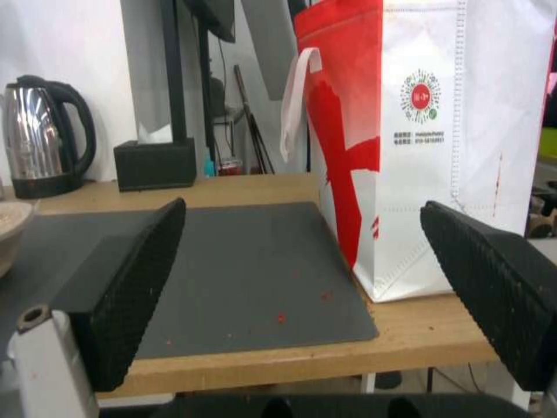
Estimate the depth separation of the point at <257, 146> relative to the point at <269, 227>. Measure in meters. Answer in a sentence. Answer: Along the optical axis, the point at <257, 146> is offset behind the point at <269, 227> by 2.442 m.
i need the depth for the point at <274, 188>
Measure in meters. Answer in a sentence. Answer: Measured from the camera, the point at <274, 188> is 0.807 m away.
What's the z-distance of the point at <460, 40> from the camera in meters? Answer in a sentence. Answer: The distance between the lens and the point at <460, 40> is 0.304 m.
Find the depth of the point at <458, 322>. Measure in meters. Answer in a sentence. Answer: The scene depth at the point at <458, 322> is 0.329 m.
